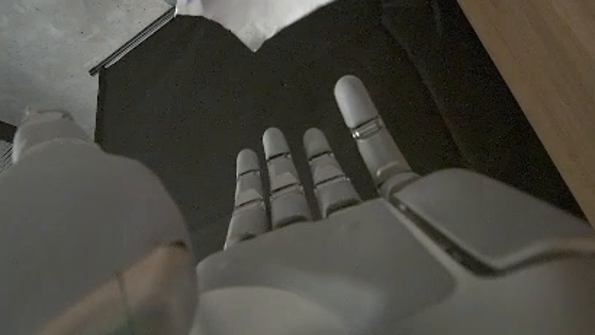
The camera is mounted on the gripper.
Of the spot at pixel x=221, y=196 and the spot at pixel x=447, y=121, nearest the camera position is the spot at pixel x=447, y=121.
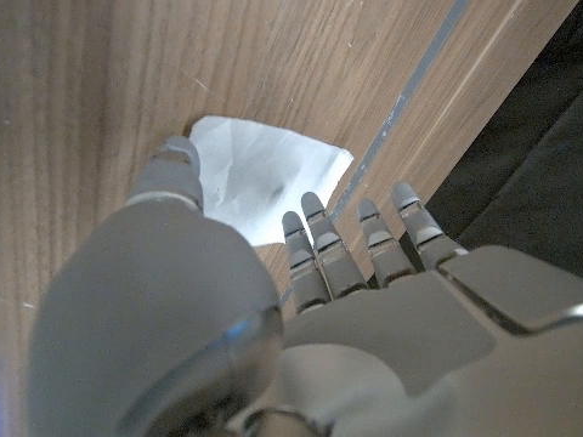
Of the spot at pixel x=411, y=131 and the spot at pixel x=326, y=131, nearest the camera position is the spot at pixel x=326, y=131.
